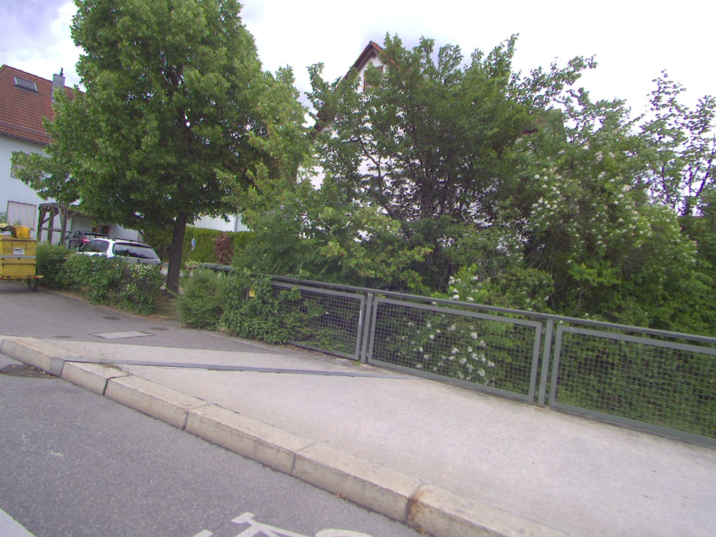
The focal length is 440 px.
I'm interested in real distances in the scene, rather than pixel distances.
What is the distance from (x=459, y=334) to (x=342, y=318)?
1.91m

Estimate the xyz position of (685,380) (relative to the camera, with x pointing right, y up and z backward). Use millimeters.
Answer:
(6609, -2169, -8824)

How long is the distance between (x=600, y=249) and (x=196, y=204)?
9744 mm

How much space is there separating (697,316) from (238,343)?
28.5 ft

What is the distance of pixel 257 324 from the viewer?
736 centimetres

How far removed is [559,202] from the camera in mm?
7022

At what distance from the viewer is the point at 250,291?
7705 mm

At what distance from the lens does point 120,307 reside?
9.55 m

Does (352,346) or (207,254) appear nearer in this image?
(352,346)

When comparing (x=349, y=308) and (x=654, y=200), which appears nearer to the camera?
(x=349, y=308)

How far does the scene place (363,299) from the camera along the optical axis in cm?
660

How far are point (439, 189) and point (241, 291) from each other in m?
5.04

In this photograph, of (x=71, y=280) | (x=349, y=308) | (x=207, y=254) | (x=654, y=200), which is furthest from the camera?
(x=207, y=254)

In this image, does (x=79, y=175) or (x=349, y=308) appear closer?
(x=349, y=308)

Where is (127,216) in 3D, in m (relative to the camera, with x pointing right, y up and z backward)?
(-4.83, 1.03, -9.30)

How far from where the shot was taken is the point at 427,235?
7931 mm

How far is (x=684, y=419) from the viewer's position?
8852 mm

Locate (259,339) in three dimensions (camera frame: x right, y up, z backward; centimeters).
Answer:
(-165, -114, -736)

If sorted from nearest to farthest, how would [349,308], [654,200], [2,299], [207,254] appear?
[349,308]
[654,200]
[2,299]
[207,254]

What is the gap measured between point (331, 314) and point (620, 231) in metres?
5.15

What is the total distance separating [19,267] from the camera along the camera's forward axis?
32.6ft

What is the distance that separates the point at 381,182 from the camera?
8.78 metres

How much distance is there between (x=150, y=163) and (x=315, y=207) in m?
3.48
